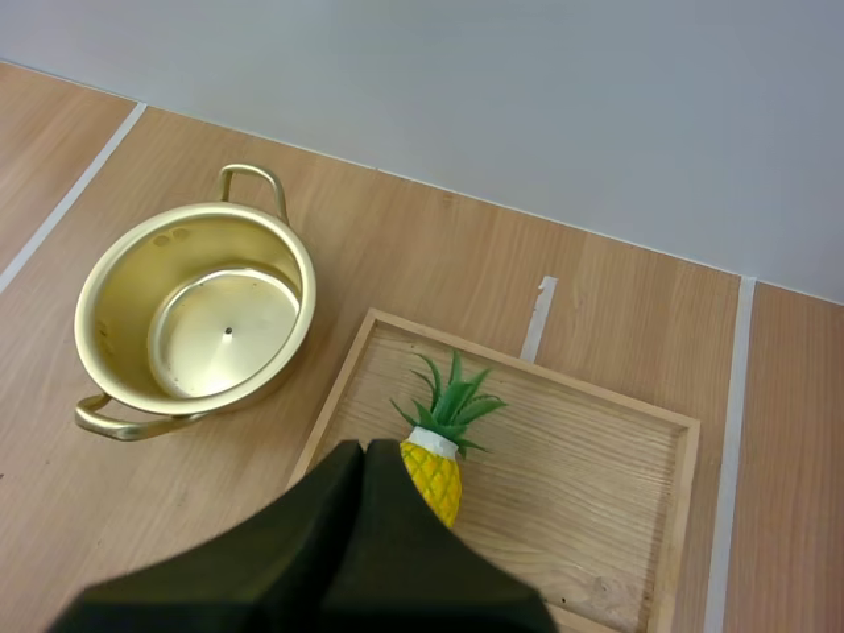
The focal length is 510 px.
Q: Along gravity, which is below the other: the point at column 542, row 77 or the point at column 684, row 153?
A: The point at column 684, row 153 is lower.
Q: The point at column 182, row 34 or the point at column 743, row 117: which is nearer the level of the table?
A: The point at column 182, row 34 is lower.
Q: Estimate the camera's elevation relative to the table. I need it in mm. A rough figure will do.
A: The camera is at 387 millimetres.
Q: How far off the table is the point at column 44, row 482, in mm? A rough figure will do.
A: Its height is 0 millimetres.
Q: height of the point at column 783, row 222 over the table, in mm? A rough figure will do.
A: Its height is 79 millimetres.
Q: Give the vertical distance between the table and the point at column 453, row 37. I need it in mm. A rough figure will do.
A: Its height is 165 millimetres.
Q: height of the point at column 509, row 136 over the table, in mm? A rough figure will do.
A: Its height is 90 millimetres.
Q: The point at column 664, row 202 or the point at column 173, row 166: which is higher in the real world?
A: It's the point at column 664, row 202.
